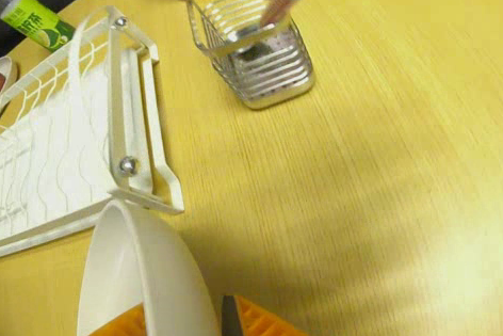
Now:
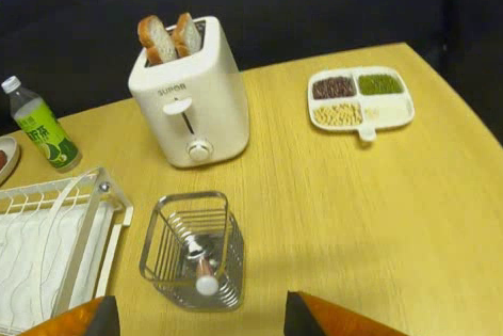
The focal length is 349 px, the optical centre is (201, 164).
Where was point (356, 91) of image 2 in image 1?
out of view
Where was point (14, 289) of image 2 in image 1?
[57, 177]
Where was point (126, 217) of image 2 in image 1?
[152, 53]
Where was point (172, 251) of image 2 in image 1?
[220, 48]
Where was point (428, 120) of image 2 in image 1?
out of view
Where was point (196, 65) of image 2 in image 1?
out of view
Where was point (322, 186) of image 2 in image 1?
out of view
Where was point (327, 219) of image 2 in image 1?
out of view
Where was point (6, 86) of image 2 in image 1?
out of view
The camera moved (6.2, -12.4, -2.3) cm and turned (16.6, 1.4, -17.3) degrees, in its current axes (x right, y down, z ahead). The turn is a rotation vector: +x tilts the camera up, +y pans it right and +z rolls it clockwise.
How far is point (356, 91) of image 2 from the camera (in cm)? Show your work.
Same point in image 1: out of view, so can't triangulate
Estimated depth: about 48.9 cm
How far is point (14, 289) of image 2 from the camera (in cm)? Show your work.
Same point in image 1: (57, 177)
Lens distortion: too large to triangulate
Estimated depth: about 39.9 cm
